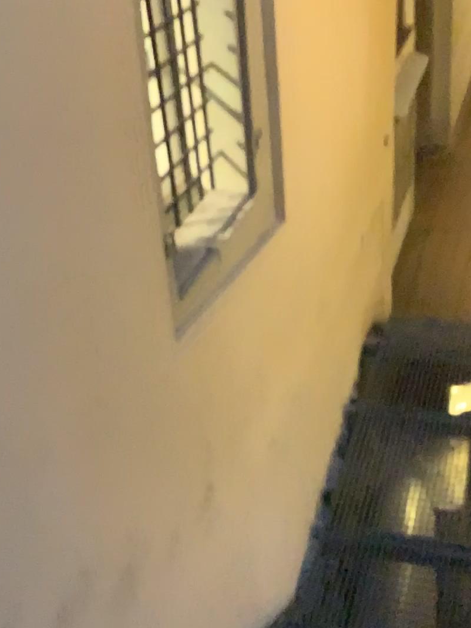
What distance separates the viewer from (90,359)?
217 centimetres

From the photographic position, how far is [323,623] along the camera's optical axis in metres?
3.59

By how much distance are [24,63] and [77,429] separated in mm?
821

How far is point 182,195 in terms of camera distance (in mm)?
3304

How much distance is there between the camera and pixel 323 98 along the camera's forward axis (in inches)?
164

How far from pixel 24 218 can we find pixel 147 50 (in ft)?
4.83

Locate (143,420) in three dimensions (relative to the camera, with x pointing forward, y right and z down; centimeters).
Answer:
(255, -25, 29)

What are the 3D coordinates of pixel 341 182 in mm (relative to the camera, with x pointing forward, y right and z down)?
(4548, 515, -637)

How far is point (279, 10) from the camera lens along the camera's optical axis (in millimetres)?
3610

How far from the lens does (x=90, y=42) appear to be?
205 centimetres

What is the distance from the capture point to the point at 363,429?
4.81 m

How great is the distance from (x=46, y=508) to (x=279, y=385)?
199 centimetres

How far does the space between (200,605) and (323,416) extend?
169cm

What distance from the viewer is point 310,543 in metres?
4.23

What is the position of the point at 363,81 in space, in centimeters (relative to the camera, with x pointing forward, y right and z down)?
(473, 65, -117)

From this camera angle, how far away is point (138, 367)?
250 centimetres
